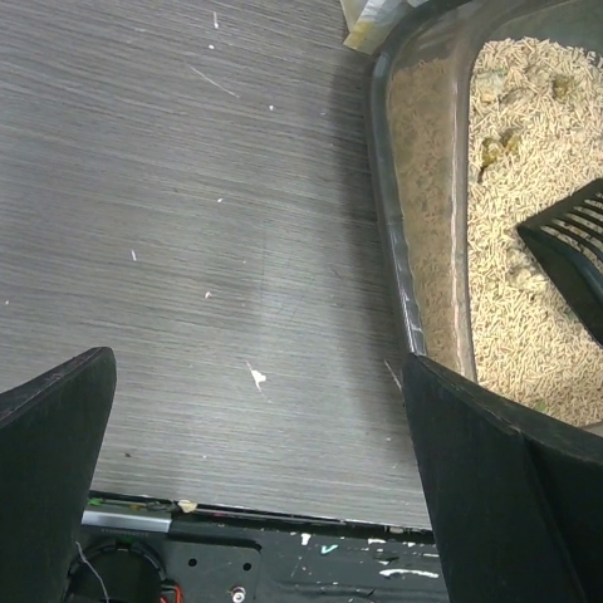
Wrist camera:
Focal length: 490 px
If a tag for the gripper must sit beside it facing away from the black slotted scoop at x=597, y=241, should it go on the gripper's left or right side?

left

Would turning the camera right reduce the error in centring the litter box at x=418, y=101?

yes

